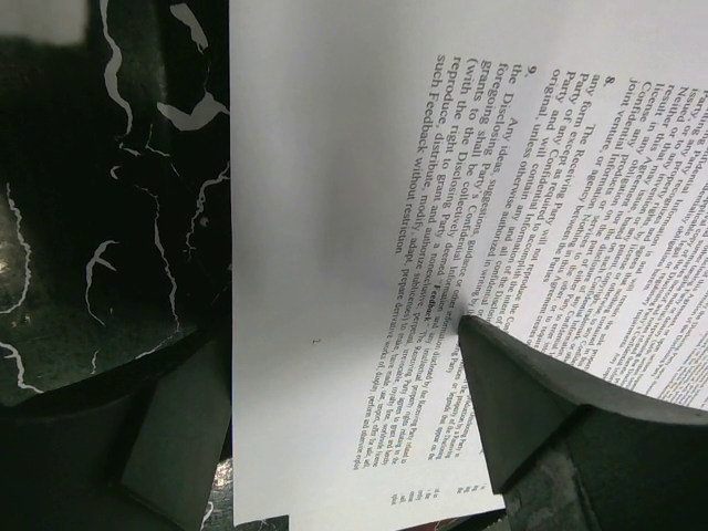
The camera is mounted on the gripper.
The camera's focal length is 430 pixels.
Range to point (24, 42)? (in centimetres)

About 9.2 centimetres.

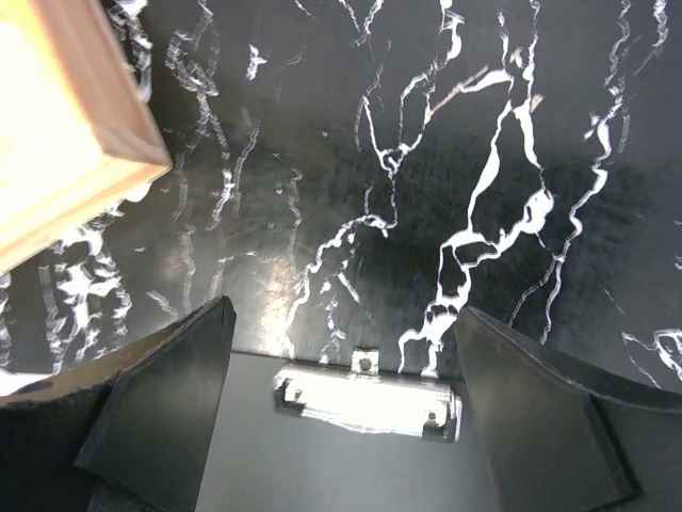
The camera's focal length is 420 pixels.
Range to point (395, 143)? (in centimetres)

About 20.5 centimetres.

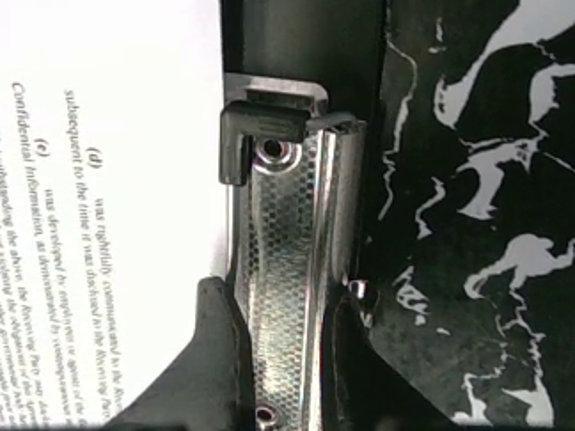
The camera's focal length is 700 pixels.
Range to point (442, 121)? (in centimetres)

About 12.8 centimetres.

